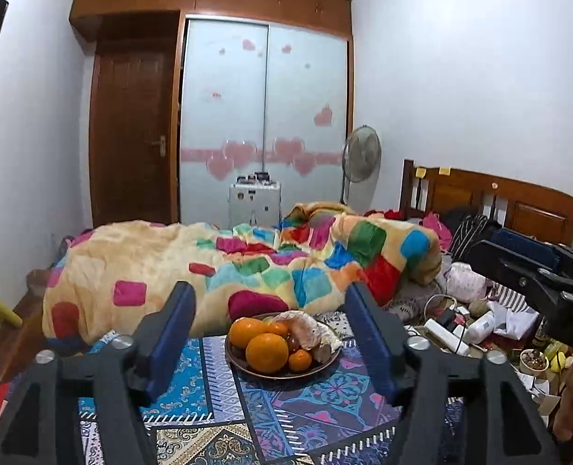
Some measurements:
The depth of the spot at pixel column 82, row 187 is 2.30m.
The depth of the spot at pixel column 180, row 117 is 1.97m.
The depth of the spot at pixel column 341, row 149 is 2.46m.
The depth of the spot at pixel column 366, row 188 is 2.27m.
